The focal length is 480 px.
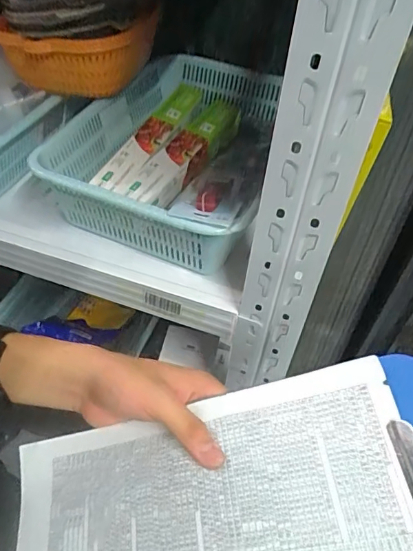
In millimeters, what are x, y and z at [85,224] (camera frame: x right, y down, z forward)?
(-172, -71, 662)

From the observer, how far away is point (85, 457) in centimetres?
37.2

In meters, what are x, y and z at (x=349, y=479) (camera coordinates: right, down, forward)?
(0.088, 0.126, 0.303)

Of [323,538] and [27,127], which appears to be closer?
[323,538]

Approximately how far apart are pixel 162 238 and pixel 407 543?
42.3 centimetres

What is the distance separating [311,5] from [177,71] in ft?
1.611

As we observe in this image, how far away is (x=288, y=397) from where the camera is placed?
33.8 centimetres

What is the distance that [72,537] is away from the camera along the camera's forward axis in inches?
13.50

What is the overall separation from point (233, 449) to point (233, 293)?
31.1 centimetres

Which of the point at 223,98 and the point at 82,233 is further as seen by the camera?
the point at 223,98

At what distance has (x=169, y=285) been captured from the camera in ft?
2.051

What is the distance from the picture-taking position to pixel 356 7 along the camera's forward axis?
0.332m

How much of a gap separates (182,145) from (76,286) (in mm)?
252

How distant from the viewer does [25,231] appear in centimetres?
66.8

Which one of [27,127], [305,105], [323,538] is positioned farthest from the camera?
[27,127]

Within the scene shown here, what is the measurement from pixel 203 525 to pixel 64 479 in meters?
0.123

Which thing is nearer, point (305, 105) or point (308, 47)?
point (308, 47)

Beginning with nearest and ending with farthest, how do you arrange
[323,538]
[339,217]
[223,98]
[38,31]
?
[323,538], [339,217], [38,31], [223,98]

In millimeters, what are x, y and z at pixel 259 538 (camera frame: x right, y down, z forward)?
(32, 163, 299)

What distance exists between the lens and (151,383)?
34.2cm

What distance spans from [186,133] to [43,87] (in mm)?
216

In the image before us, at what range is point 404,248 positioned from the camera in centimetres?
103.8

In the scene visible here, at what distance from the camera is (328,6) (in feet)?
1.100
